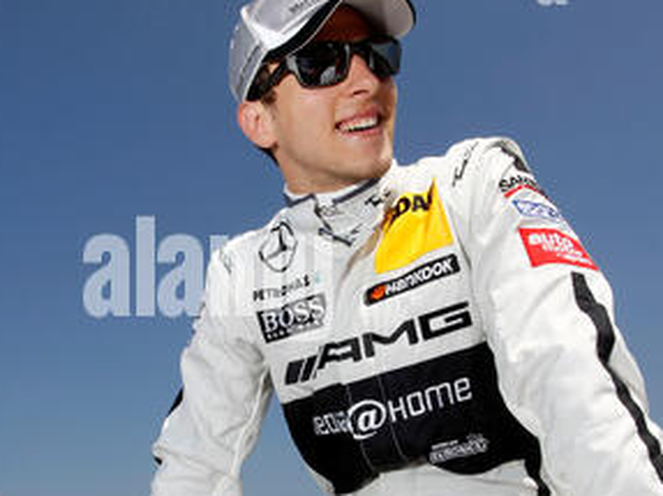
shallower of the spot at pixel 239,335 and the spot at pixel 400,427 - the spot at pixel 400,427
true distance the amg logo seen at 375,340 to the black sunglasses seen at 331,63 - 0.41m
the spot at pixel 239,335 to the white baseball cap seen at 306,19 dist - 0.43m
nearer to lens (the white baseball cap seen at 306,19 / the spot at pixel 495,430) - the spot at pixel 495,430
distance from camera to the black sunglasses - 1.38m
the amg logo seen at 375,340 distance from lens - 1.20m
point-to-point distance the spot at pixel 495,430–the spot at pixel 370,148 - 0.42m
